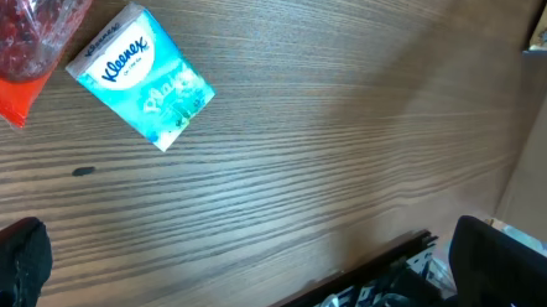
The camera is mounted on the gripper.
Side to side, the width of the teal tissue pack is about 0.05m.
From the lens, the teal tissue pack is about 0.21m away.
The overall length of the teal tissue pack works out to 0.07m.
